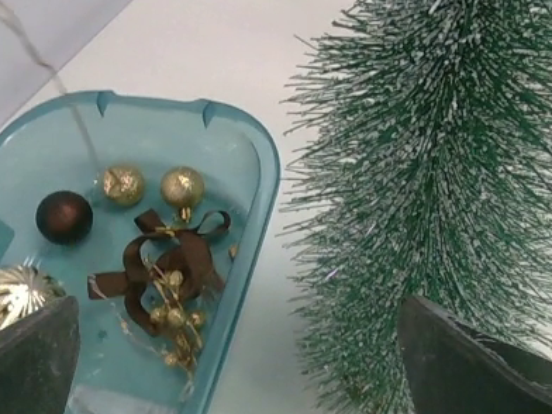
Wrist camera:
**Question:** If the tree and the brown ball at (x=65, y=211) are sorted by x with reverse=False, which ends up last, the brown ball or the tree?
**Answer:** The tree

**Question:** Suppose the brown ball gets packed so it sits right over the tree. In the photo, does the brown ball move right or left?
**Answer:** Right

**Question:** Using top-left origin pixel coordinates, which of the tree or the brown ball has the maximum vertical coordinate?
**Answer:** The brown ball

**Question:** In a depth map where nearer surfaces are rendered brighter, which of the tree or the brown ball would appear darker?
**Answer:** The brown ball

**Question:** In 'the brown ball is ___ the camera than the tree', which phrase, closer to or farther from, would make the sentence wrong?
**Answer:** Closer to

